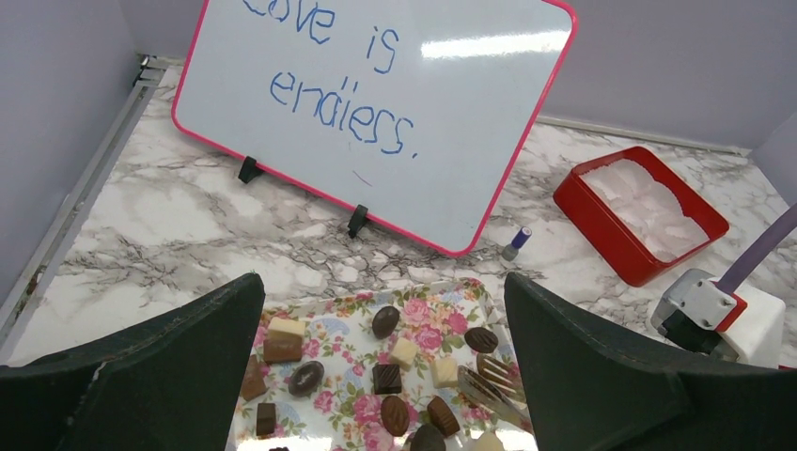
Question: Looking at this frame, how far are the fingertips from the chocolate at (x=308, y=375) (cm)?
Answer: 26.4 centimetres

Question: What's the forward offset of the pink floral tray at (x=327, y=420) from the fingertips along the tool axis (cm)?
Answer: 2.5 centimetres

Question: Left or right of the claw is the whiteboard at (x=377, y=96)?
Answer: left

Question: is the pink floral tray at (x=327, y=420) on the gripper's right side
Answer: no

